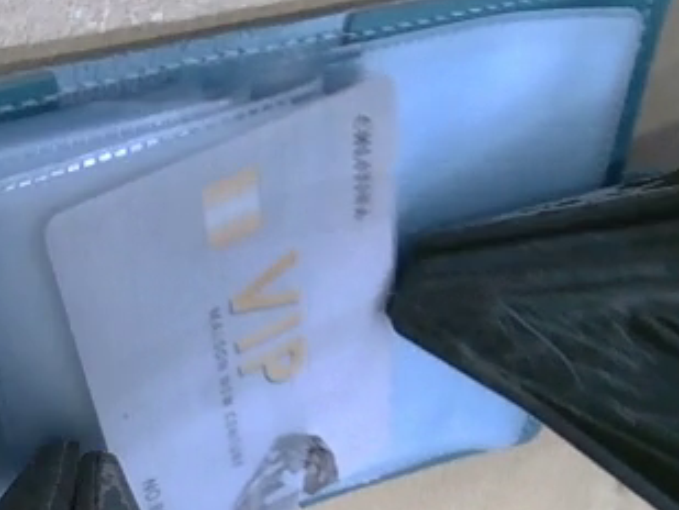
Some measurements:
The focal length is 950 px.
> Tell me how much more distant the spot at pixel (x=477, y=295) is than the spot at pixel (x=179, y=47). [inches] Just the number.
1.2
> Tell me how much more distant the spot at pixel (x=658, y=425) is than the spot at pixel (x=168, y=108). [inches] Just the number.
1.4
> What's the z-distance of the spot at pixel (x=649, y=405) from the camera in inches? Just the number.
6.3
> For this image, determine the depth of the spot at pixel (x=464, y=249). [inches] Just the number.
6.3
